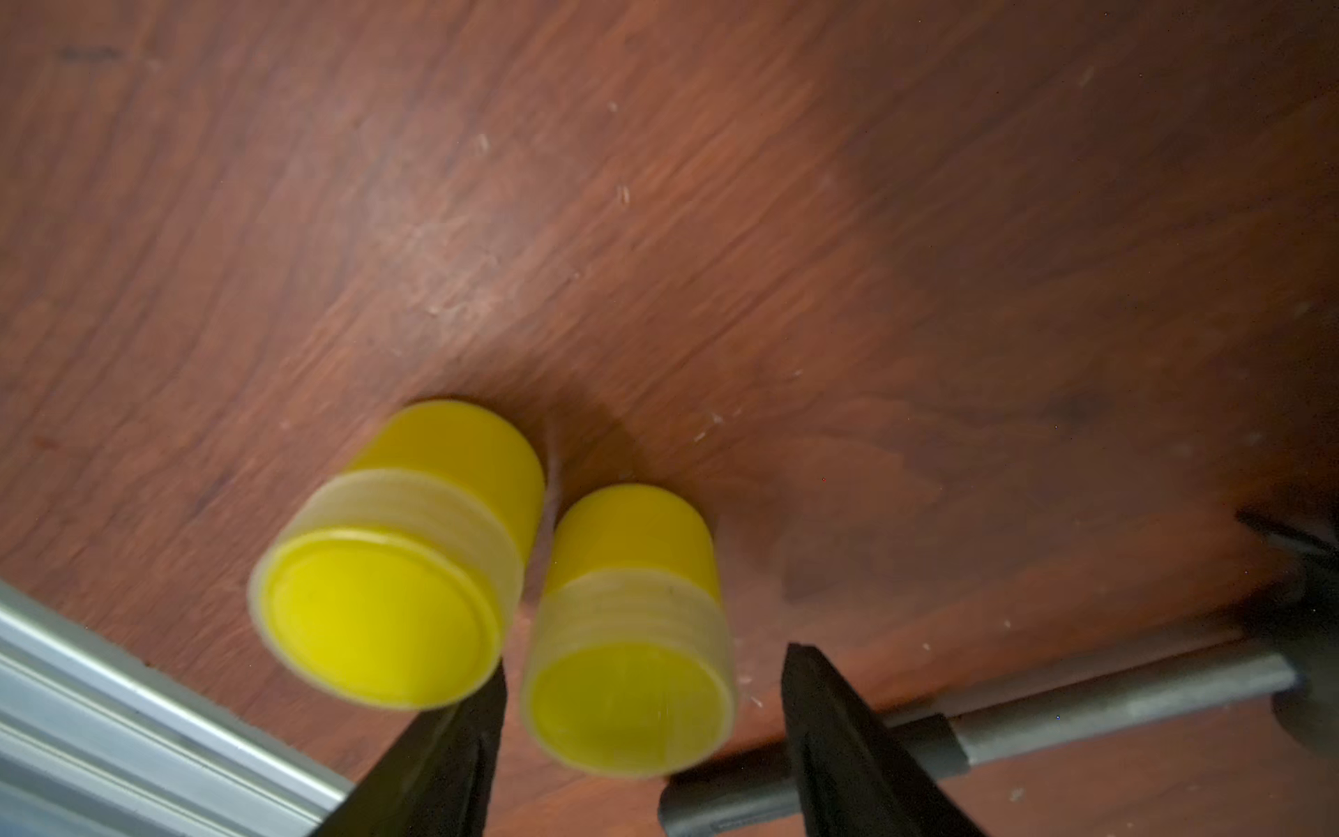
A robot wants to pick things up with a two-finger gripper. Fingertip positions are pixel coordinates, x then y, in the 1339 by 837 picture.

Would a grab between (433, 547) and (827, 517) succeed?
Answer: No

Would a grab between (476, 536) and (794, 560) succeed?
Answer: No

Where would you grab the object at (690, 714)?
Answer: [[517, 635], [764, 612]]

